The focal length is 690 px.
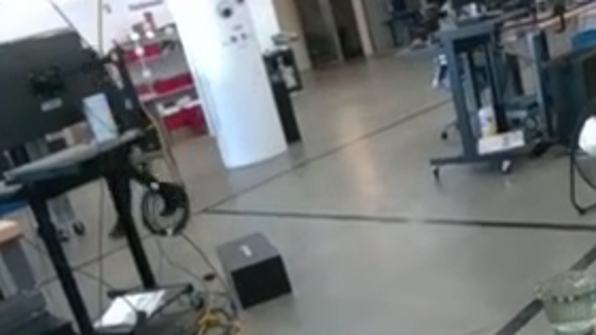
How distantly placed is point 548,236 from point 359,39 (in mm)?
2818

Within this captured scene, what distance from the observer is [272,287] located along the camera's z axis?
3.177m

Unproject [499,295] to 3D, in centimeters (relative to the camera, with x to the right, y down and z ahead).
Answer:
(75.5, 48.0, 251.1)

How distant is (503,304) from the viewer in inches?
96.36

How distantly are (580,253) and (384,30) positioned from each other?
117.01 inches

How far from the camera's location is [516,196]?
3.443 m

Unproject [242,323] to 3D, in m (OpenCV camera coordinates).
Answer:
(-0.240, 0.681, 2.949)

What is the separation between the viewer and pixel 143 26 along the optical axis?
4995 millimetres

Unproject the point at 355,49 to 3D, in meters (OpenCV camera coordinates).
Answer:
(0.442, -0.884, 5.376)

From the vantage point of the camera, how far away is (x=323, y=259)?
3.383 metres

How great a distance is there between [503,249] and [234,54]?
8.700 ft

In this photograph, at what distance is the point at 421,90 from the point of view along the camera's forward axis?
5.564 meters

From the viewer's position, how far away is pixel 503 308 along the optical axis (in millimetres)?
2414

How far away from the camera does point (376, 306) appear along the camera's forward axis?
2.740 meters

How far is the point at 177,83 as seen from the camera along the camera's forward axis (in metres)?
5.071
